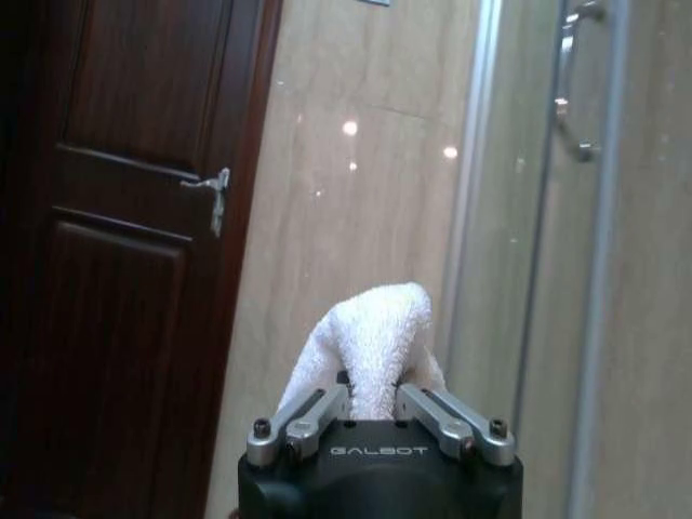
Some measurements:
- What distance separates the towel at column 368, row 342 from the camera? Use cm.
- The towel at column 368, row 342 sits about 19 centimetres away.
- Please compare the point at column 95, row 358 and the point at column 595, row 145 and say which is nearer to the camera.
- The point at column 595, row 145 is the nearer one.
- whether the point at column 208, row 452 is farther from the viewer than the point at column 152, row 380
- No
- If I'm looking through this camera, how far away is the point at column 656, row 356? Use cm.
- 84 centimetres from the camera.
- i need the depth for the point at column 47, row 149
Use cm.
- 103 centimetres from the camera.
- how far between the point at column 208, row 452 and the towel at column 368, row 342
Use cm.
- Close to 82 centimetres.
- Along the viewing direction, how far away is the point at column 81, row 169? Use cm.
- I'd say 102 centimetres.
